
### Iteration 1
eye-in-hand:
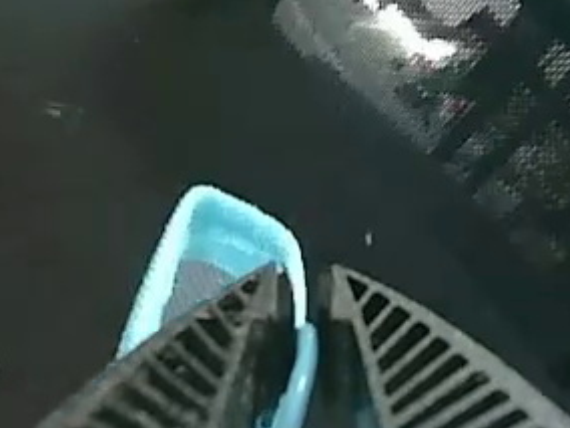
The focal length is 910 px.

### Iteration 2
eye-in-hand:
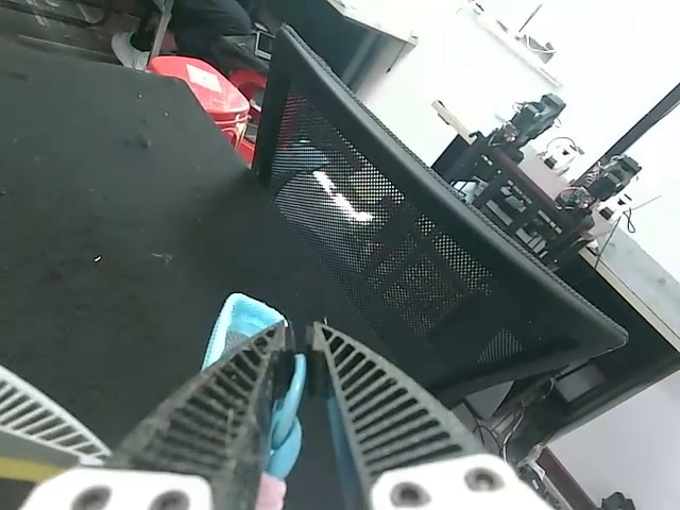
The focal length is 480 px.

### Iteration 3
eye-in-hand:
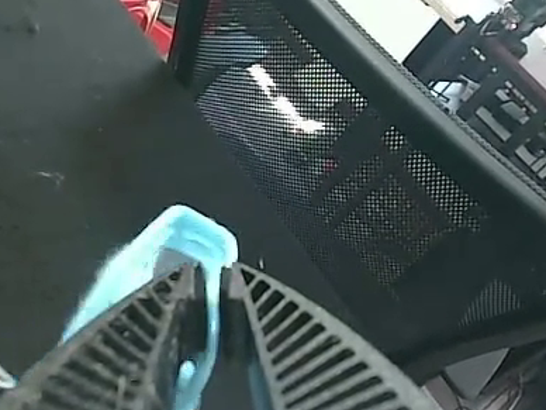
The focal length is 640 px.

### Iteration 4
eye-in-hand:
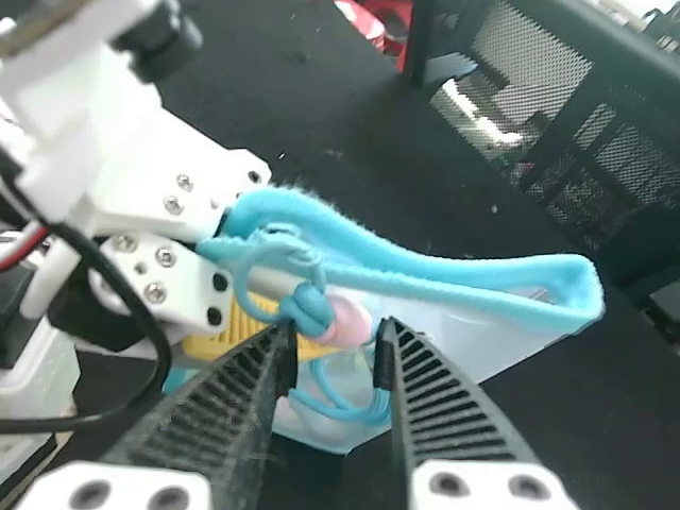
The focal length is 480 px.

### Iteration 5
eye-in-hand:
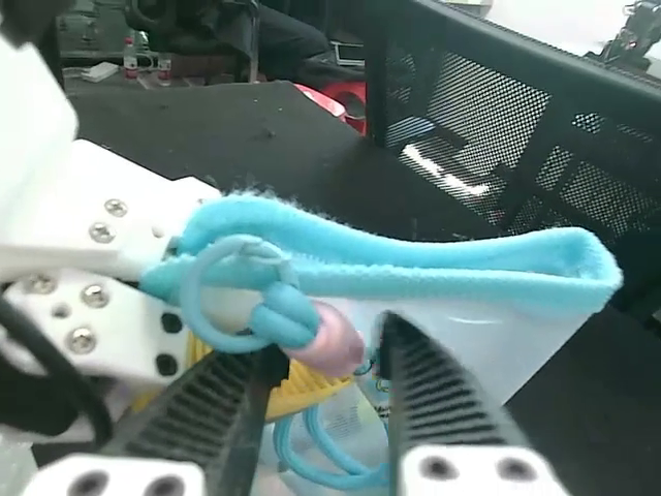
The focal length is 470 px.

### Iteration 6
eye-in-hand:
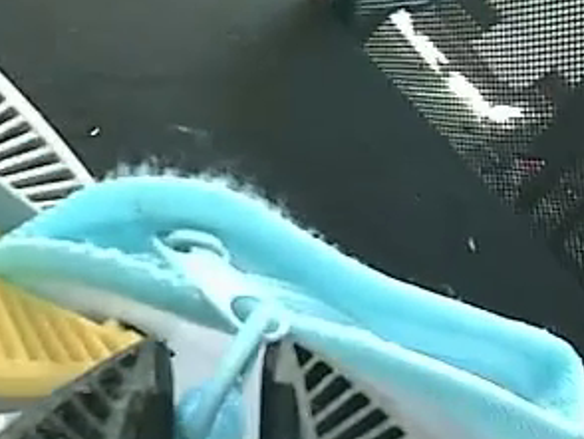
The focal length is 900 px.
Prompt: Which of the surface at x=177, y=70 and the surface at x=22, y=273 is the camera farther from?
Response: the surface at x=177, y=70

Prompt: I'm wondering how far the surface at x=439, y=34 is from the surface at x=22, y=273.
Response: 53.9 cm

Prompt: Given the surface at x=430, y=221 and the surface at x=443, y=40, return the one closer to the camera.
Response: the surface at x=430, y=221

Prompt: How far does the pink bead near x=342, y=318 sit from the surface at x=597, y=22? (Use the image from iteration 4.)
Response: 43.4 cm

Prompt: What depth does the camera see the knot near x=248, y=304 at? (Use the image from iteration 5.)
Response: 12.1 cm

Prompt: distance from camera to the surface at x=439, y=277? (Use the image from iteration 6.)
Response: 49.6 cm

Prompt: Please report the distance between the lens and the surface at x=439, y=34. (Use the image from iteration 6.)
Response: 65.6 cm

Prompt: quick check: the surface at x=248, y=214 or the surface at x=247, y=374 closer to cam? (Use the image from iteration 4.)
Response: the surface at x=247, y=374

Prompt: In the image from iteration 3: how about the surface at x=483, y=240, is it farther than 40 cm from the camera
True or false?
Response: true

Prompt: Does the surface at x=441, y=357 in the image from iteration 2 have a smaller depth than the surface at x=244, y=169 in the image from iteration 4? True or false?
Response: false

